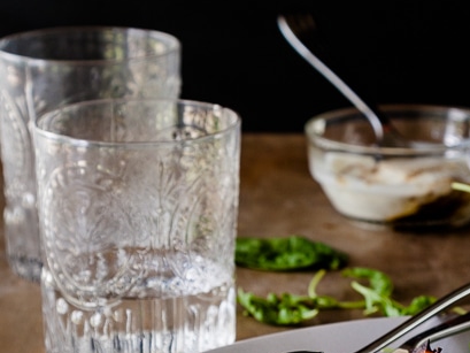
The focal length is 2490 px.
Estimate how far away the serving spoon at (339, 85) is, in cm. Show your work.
Edges: (277, 21), (410, 147)
True span across the view ≈ 10.4 cm
Span in the image = √((410 − 277)² + (147 − 21)²) = 183 px
Depth = focal length × true span ÷ span in the image = 2490 × 10.4 ÷ 183 = 141.5 cm
